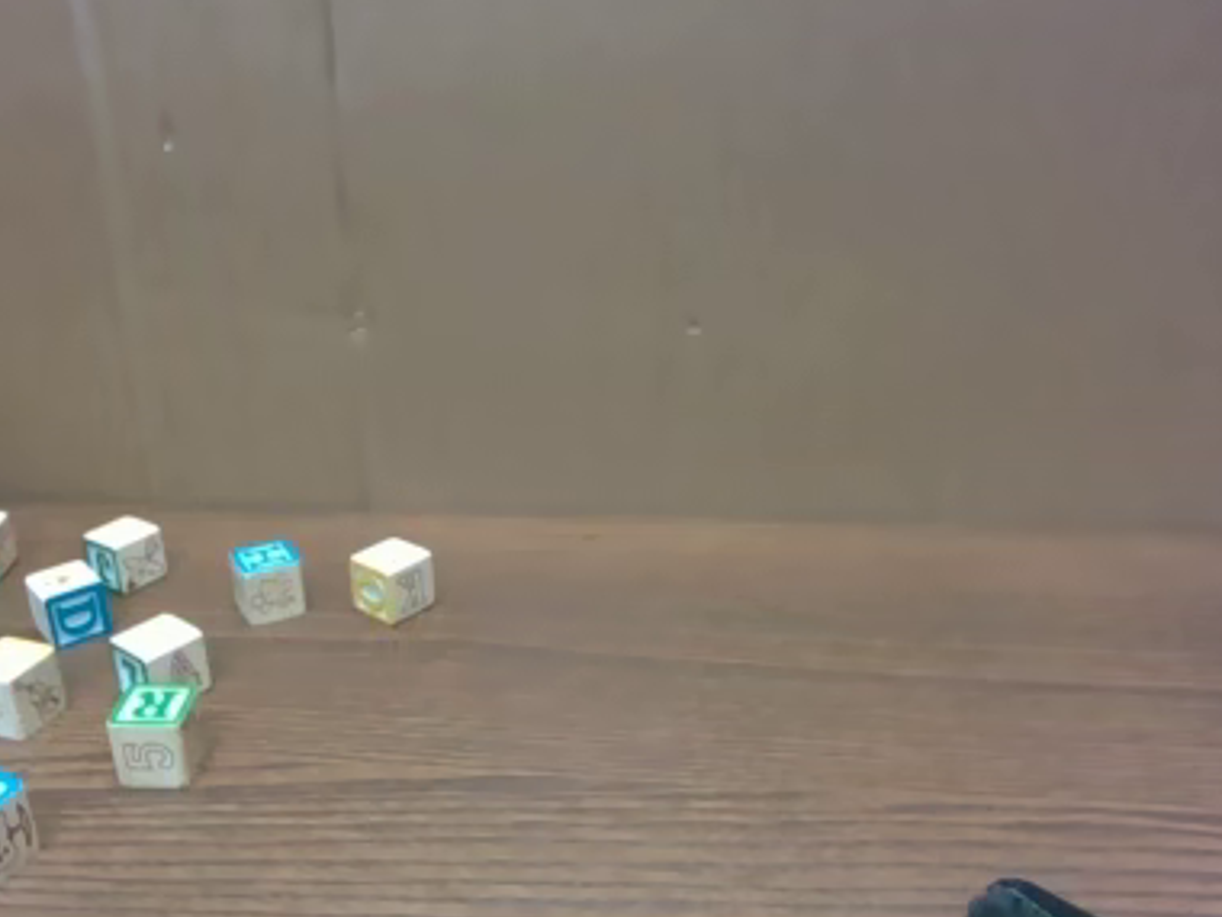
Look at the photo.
The picture-face cube at <155, 748> is how far from the camera in inches?
=> I'd say 16 in.
2.5 in: is the picture-face cube at <155, 748> wider than that?
=> Nope.
Compute the depth of the cream picture cube at <11, 683> in camera coordinates. Answer in inches.
=> Roughly 17 in from the viewpoint.
